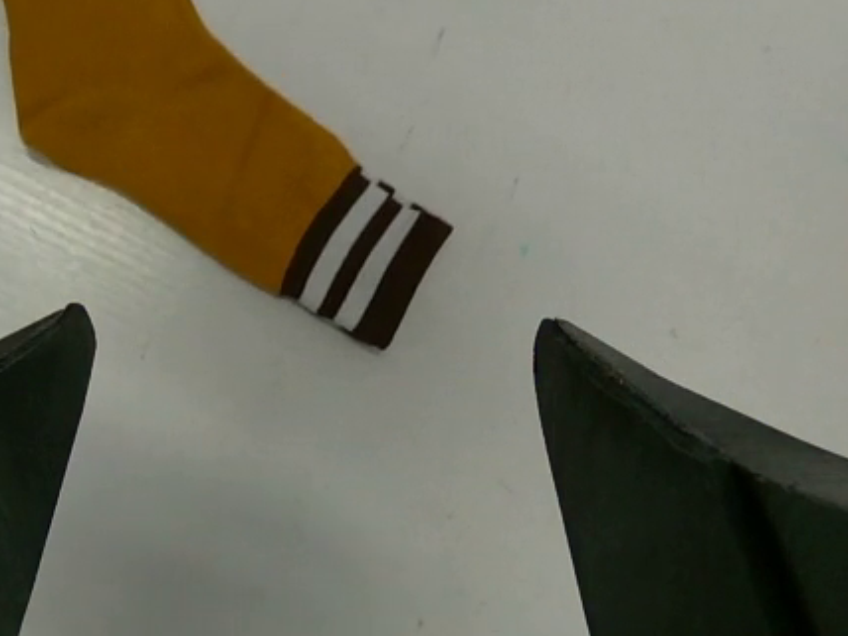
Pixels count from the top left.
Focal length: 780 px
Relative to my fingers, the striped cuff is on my right.
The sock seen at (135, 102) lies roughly 23.0 centimeters from the fingertips.
